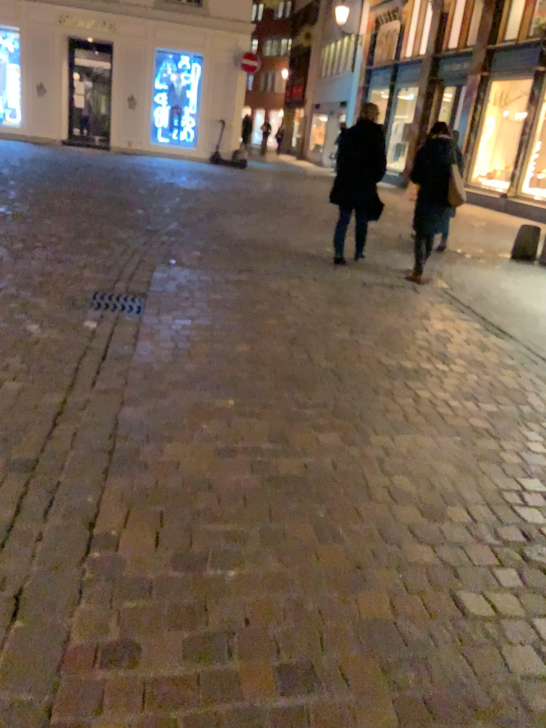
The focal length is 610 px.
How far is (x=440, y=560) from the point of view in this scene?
2.05 meters

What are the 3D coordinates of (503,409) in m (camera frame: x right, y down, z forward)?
(1.27, 0.29, 3.34)

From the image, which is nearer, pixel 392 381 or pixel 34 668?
pixel 34 668

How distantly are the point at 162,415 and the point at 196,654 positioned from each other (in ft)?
4.50

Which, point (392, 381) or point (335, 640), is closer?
point (335, 640)

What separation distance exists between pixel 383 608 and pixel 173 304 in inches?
120

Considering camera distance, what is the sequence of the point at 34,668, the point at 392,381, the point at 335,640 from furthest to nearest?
1. the point at 392,381
2. the point at 335,640
3. the point at 34,668

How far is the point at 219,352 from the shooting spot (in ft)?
11.9

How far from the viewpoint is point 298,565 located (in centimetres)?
194

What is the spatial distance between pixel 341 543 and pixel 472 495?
0.70 metres

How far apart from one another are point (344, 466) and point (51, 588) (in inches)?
49.3

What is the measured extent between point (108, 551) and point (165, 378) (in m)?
1.39

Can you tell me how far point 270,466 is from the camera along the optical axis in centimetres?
250

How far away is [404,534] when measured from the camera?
216 centimetres

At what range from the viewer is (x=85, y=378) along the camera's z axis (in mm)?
3119

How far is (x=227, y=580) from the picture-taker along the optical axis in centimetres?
185

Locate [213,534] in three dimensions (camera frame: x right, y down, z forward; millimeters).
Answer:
(-198, 603, 2053)

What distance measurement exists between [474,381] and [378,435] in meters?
1.14

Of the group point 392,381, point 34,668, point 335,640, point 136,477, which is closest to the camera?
point 34,668

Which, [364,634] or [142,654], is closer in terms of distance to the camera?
[142,654]

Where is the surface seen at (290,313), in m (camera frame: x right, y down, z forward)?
(0.13, -0.32, 4.52)

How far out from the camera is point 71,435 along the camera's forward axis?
8.47ft

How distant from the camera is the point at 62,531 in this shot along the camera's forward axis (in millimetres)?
1998
